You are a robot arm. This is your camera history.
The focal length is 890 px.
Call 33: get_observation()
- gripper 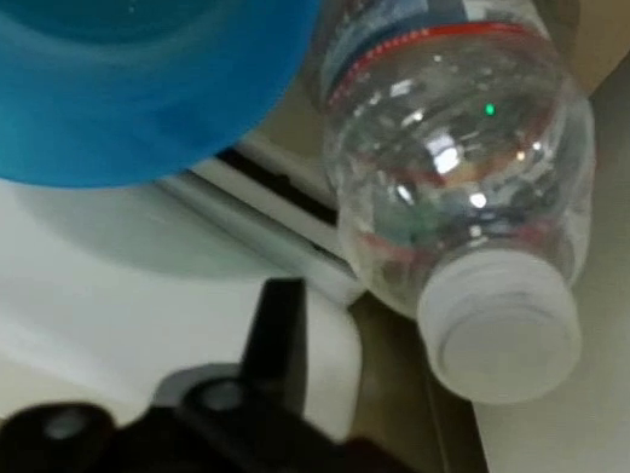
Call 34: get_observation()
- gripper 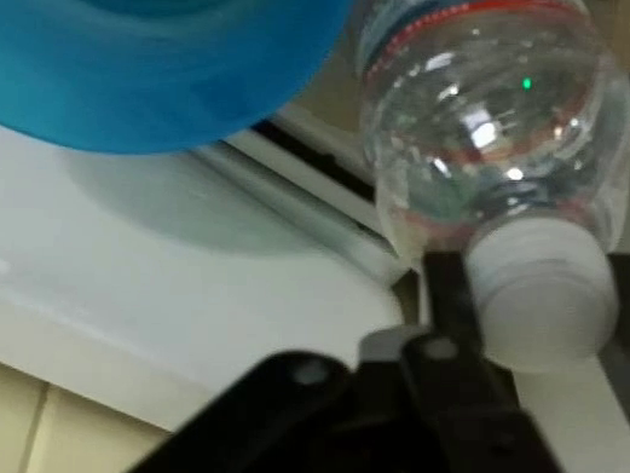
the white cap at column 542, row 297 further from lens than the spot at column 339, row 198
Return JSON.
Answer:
{"value": false}
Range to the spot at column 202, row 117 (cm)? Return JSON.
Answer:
{"value_cm": 23.3}
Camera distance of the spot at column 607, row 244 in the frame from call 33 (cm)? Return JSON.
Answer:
{"value_cm": 41.9}
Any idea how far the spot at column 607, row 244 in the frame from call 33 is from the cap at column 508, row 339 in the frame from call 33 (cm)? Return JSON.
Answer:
{"value_cm": 26.1}
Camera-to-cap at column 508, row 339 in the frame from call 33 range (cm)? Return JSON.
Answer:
{"value_cm": 17.9}
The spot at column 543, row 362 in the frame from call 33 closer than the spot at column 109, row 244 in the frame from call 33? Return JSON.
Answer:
{"value": true}
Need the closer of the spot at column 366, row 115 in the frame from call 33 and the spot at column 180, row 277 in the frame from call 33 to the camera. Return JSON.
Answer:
{"value": "spot at column 366, row 115 in the frame from call 33"}
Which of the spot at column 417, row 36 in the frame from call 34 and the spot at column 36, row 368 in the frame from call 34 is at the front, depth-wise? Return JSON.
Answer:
{"value": "spot at column 417, row 36 in the frame from call 34"}
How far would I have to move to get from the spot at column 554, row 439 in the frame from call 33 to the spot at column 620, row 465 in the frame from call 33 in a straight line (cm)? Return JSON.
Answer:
{"value_cm": 4.1}
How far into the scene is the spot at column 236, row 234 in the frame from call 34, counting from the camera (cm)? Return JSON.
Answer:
{"value_cm": 39.4}
